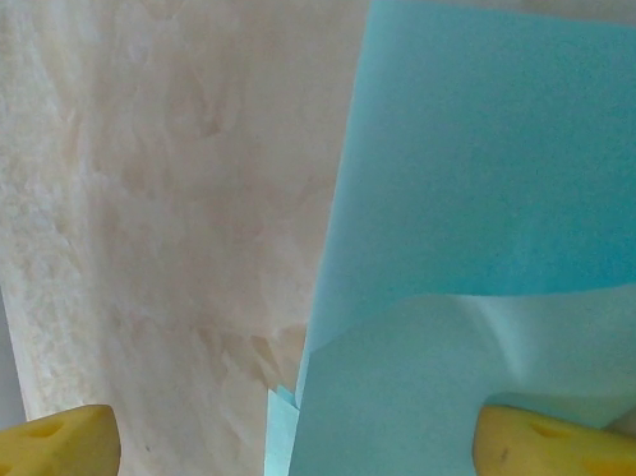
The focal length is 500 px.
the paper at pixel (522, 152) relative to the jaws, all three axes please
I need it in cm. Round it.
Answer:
right: 4, up: 5, forward: 2
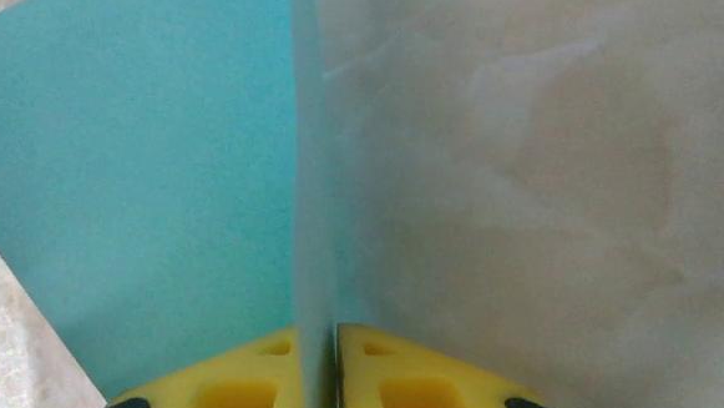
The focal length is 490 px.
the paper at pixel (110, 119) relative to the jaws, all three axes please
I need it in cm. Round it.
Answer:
left: 5, up: 4, forward: 3
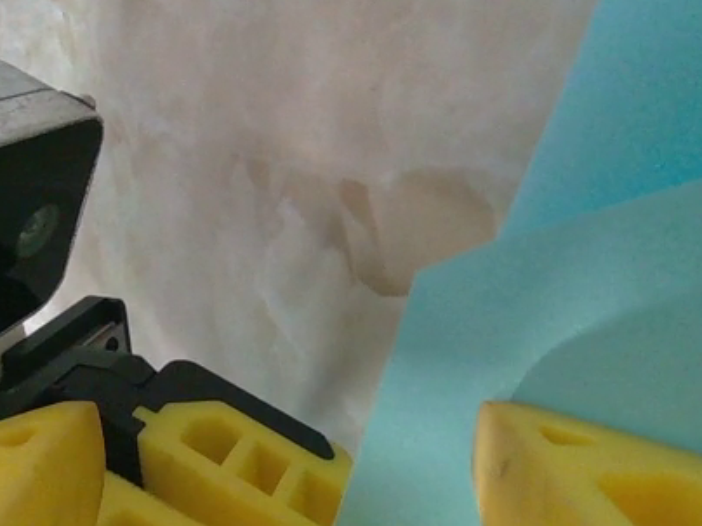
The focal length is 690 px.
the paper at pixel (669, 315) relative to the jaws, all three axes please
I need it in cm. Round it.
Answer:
right: 4, up: 3, back: 1
